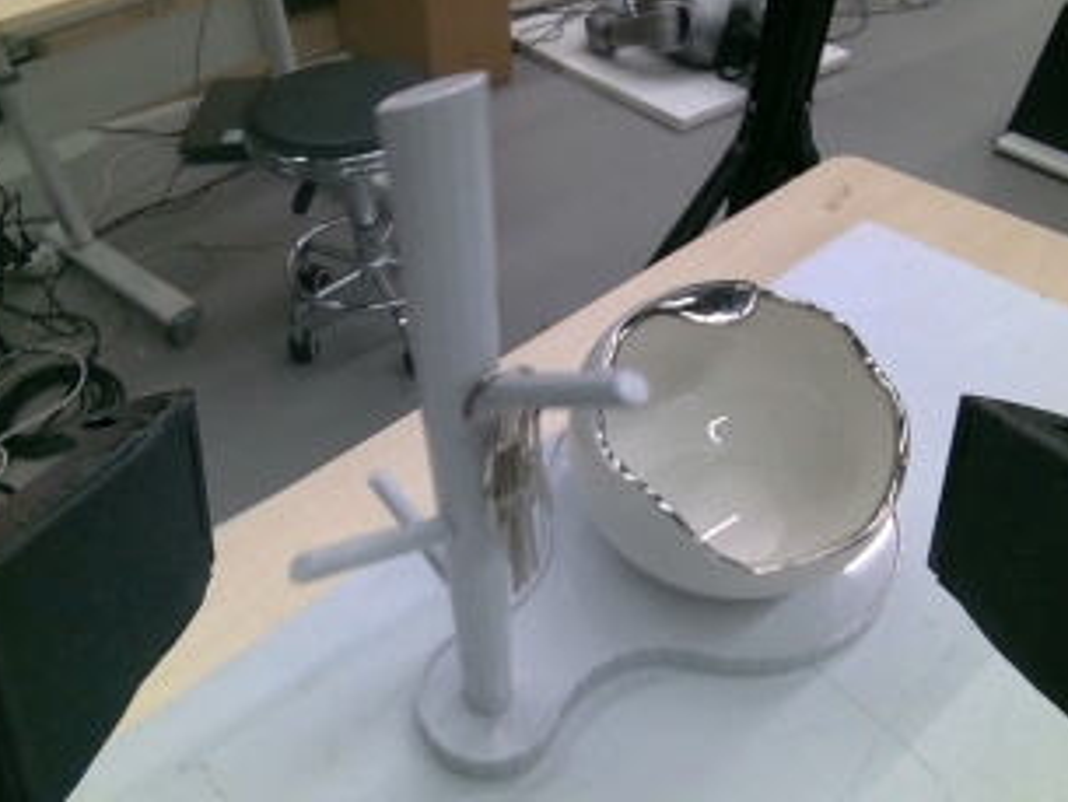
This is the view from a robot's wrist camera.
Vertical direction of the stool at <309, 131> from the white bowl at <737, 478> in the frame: up
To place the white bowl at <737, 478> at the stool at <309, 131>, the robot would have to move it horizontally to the left in the image.
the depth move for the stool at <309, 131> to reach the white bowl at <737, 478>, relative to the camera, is closer
